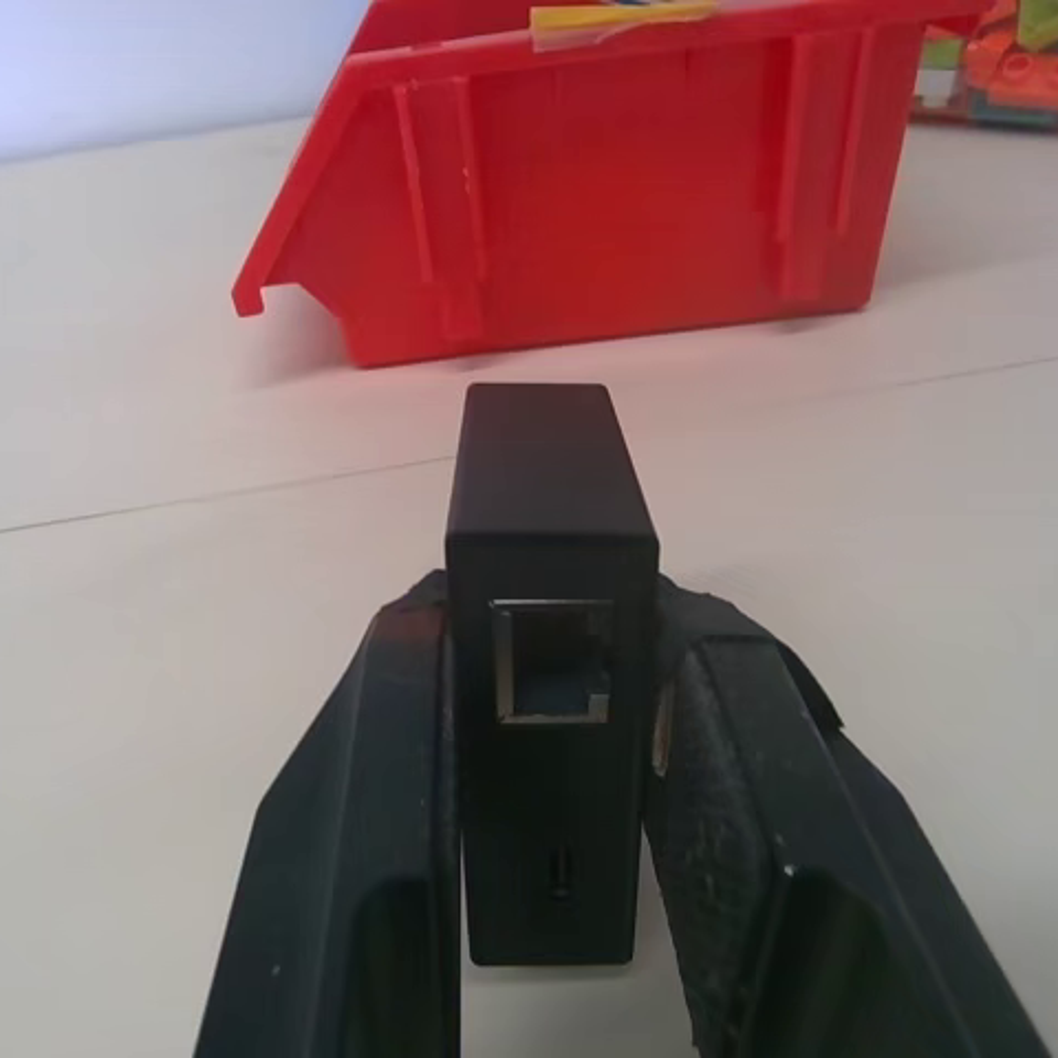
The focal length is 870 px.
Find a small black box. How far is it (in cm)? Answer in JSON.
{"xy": [549, 538], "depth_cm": 7.7}
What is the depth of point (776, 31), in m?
0.196
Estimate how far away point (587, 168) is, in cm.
21.7
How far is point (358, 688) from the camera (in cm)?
7.1
